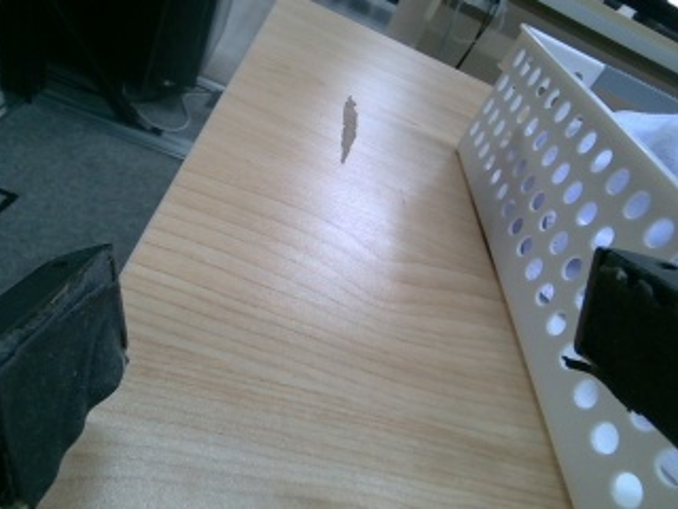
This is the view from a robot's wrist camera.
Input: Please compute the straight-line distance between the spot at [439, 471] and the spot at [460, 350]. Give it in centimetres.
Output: 5.2
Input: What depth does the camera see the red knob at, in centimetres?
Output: Can't see any red knob
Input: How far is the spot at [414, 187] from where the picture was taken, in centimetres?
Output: 25.4
